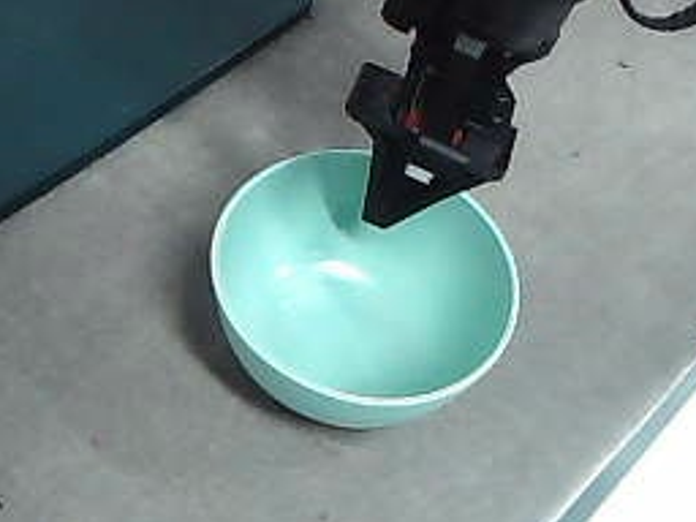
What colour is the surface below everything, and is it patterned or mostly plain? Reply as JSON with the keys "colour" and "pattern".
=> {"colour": "grey", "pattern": "mostly plain"}
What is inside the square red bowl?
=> The bowl is round and mint green, and it's empty.
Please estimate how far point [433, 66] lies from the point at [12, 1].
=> ~24.0 cm
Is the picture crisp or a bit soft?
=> The picture is a bit soft, with fine details slightly blurred.
